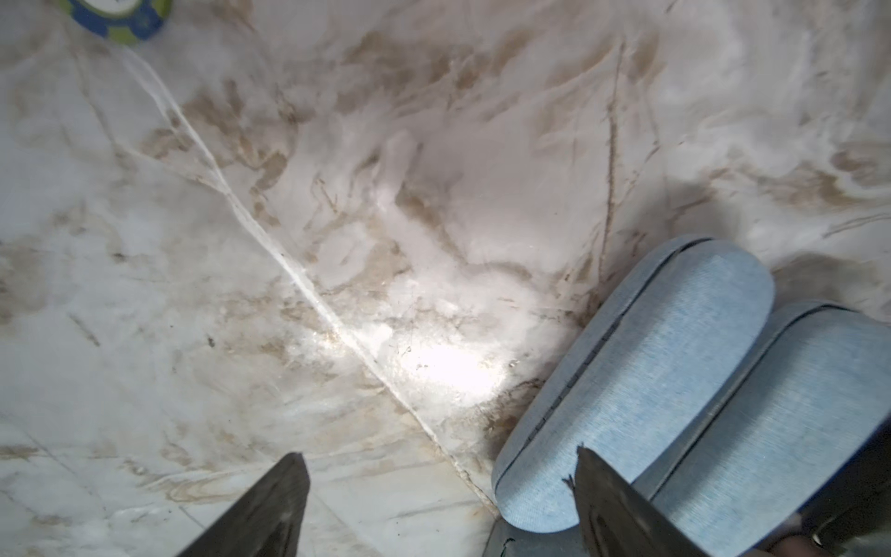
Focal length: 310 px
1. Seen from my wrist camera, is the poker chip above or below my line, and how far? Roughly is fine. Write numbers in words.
Twelve centimetres up
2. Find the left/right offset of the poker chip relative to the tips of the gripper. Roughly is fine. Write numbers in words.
Eleven centimetres left
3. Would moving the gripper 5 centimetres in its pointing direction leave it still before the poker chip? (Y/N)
Y
